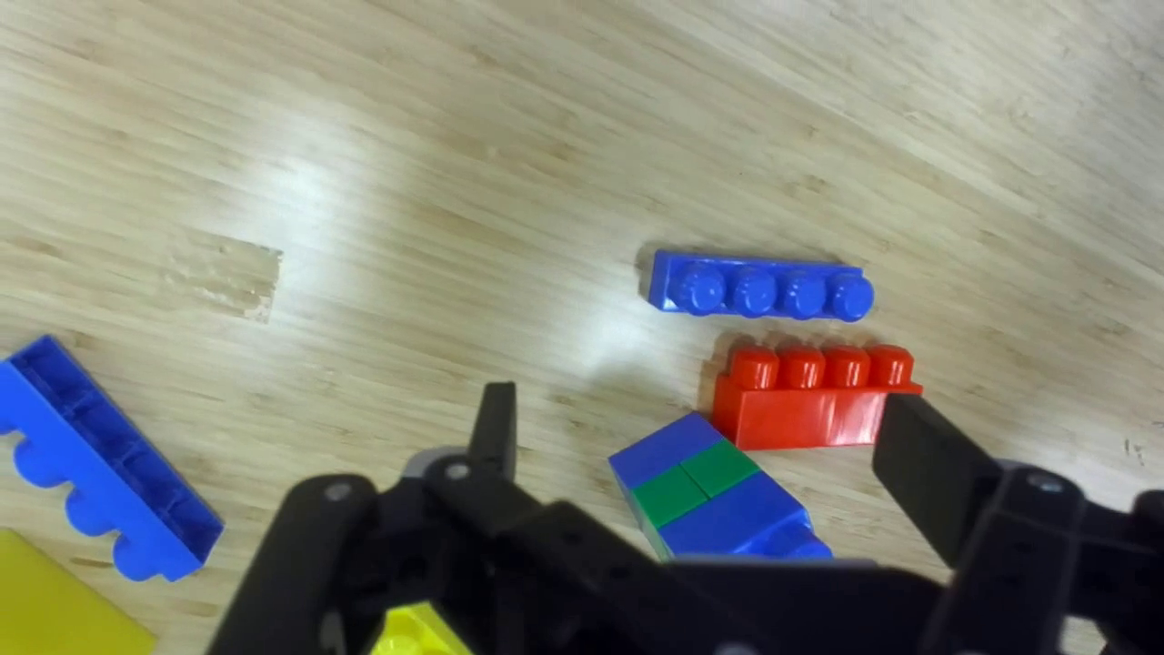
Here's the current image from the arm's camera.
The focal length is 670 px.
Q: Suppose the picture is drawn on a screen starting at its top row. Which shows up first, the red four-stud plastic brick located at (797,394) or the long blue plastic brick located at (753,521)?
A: The red four-stud plastic brick.
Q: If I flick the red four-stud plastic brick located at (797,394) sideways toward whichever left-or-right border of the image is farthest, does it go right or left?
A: Left.
